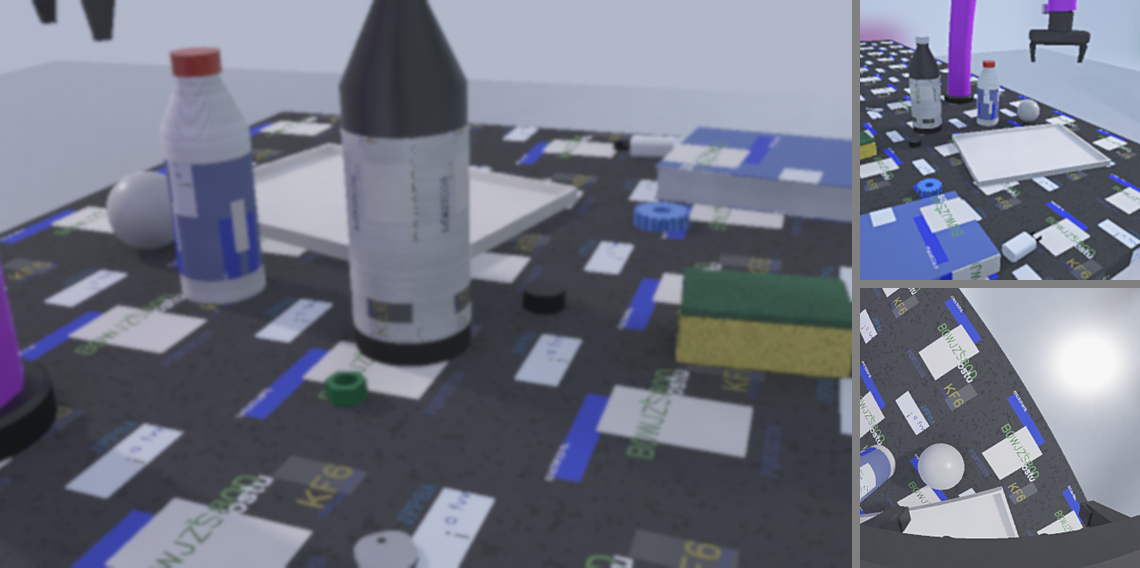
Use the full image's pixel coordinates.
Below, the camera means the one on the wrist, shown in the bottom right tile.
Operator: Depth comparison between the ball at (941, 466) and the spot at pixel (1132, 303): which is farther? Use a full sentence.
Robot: In this photo, of the ball at (941, 466) and the spot at pixel (1132, 303), the more distant one is the spot at pixel (1132, 303).
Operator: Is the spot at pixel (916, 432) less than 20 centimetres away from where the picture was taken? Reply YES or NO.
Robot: NO.
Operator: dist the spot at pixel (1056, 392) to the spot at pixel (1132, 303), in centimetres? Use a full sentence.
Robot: Measured in 3D, the distance from the spot at pixel (1056, 392) to the spot at pixel (1132, 303) is 87.6 centimetres.
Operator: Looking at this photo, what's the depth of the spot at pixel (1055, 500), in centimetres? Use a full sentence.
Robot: Seen from the camera, the spot at pixel (1055, 500) lies at a depth of 27.9 centimetres.
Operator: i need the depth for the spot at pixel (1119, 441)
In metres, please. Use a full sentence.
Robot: Along the camera's viewing axis, the spot at pixel (1119, 441) is 1.082 metres out.
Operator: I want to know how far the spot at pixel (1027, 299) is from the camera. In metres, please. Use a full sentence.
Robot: The spot at pixel (1027, 299) appears at a camera distance of 0.930 metres.
